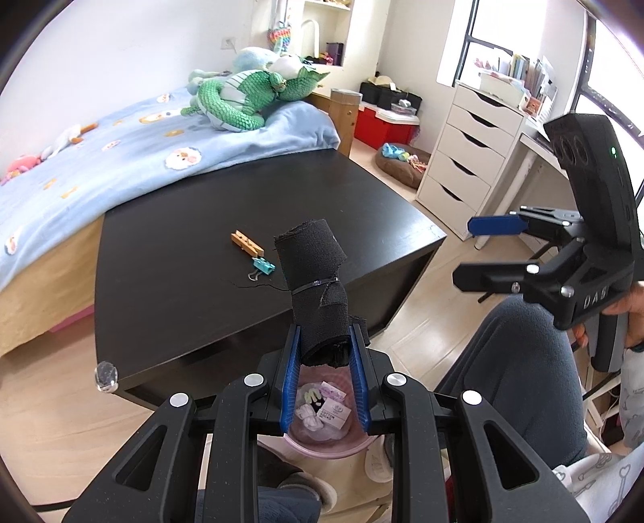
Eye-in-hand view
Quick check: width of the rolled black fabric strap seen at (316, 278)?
Roughly 2.7 cm
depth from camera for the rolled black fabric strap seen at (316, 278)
Roughly 12.2 cm
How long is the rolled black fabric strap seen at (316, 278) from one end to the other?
Roughly 7.5 cm
